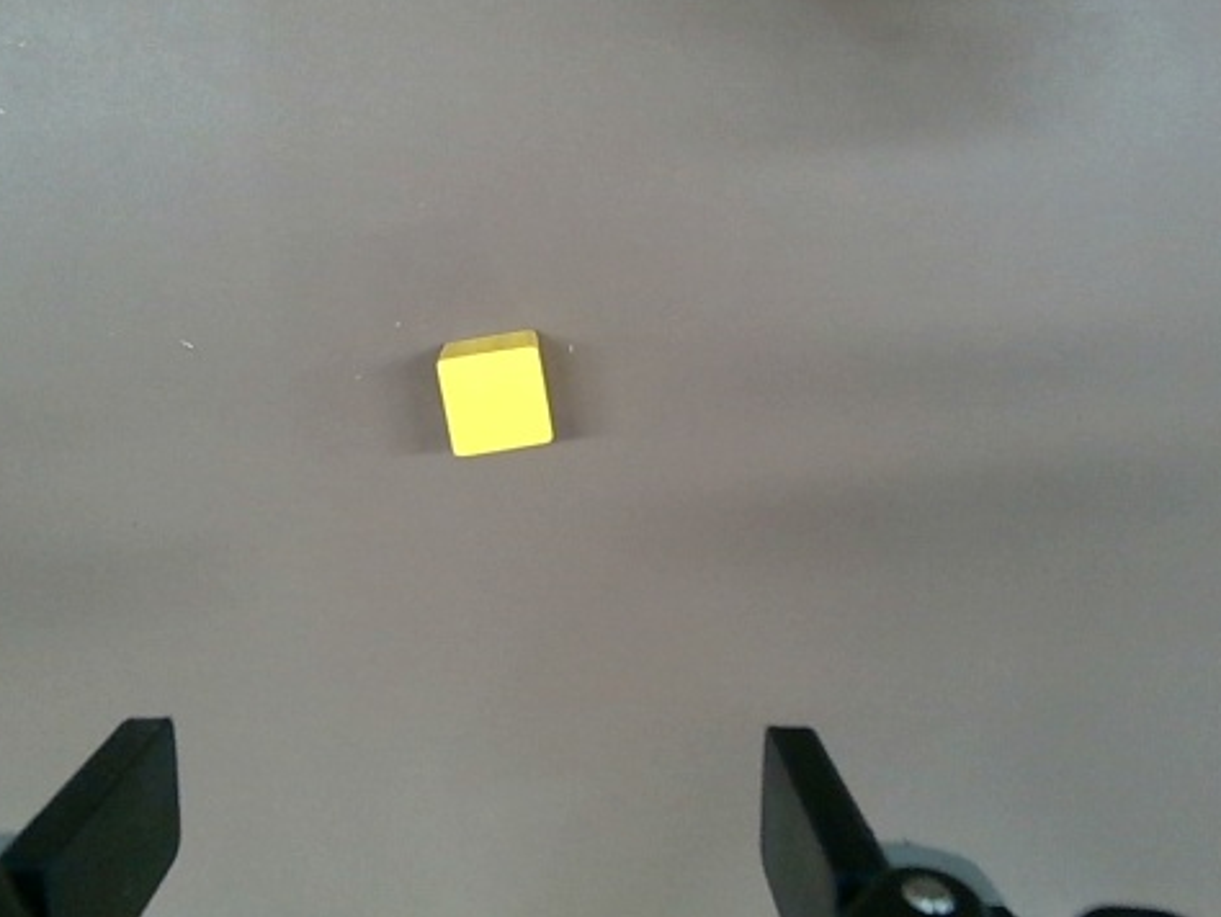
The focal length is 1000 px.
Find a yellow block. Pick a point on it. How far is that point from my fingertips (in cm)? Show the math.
Where the fingertips would meet: pixel (479, 750), depth ≈ 16.4 cm
Yellow block: pixel (495, 397), depth ≈ 48.1 cm
Ahead = object depth − fingertip depth = 48.1 − 16.4 = 31.7 cm
Right of the fingertips ≈ -1.3 cm
Down from the fingertips ≈ -5.5 cm
Straight-line distance = √(ahead² + right² + down²) = √(31.7² + (-1.3)² + (-5.5)²) = 32.2 cm
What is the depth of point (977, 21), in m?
0.497
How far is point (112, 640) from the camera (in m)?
0.559
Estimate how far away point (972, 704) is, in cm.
58.5
